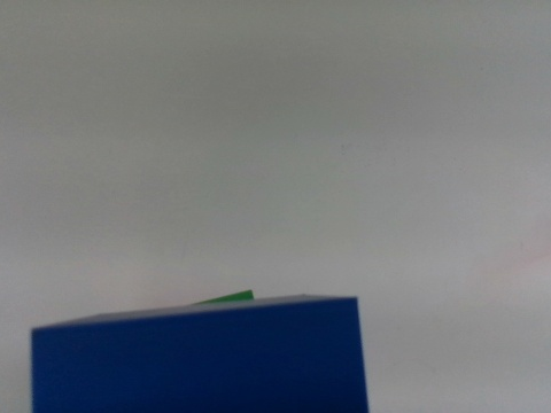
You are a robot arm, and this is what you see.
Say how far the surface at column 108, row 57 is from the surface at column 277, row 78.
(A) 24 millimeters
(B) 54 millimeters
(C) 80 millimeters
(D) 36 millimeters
C
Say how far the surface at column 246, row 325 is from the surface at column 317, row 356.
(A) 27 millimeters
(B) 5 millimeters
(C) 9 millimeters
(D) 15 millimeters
A
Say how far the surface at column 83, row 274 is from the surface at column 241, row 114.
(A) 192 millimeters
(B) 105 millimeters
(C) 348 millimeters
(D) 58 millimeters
B
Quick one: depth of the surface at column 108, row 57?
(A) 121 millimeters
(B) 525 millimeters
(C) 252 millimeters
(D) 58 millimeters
C
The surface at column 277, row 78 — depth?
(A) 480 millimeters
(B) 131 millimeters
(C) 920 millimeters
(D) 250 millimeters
D
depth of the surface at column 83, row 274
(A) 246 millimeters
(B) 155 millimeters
A
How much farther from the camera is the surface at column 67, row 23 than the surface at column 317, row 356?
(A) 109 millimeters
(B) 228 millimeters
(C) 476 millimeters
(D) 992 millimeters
A
